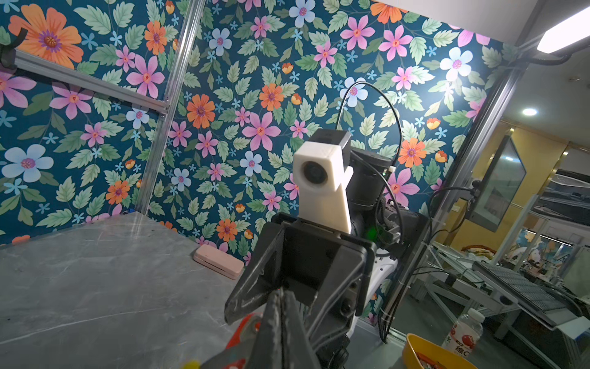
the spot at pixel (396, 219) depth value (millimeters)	319
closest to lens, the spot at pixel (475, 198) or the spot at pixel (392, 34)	spot at pixel (475, 198)
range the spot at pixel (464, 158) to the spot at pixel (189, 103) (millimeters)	958
